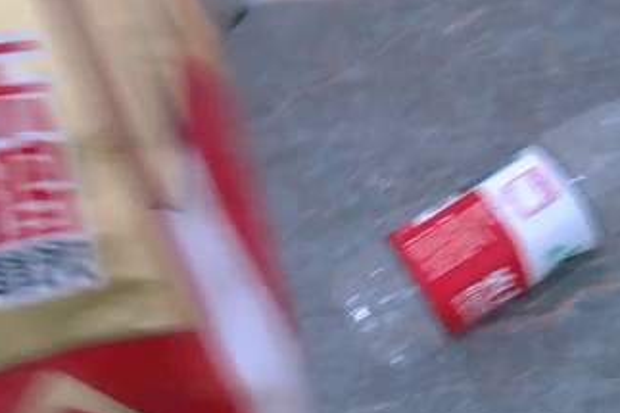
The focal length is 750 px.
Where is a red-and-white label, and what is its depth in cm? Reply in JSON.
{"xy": [478, 248], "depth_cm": 35.9}
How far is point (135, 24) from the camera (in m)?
0.117
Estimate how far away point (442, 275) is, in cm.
35.9
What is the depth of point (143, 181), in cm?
11.1
